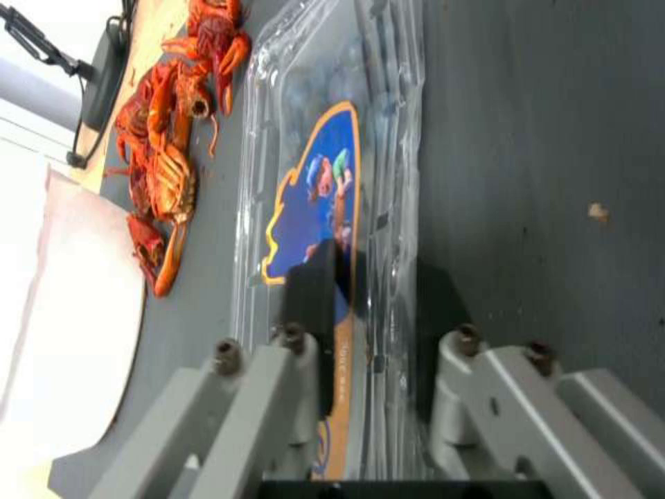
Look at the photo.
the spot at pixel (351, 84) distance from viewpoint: 16 cm
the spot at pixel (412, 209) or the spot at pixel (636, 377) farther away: the spot at pixel (412, 209)
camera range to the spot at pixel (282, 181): 19 cm
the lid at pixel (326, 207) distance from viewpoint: 15 cm
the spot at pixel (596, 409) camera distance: 7 cm
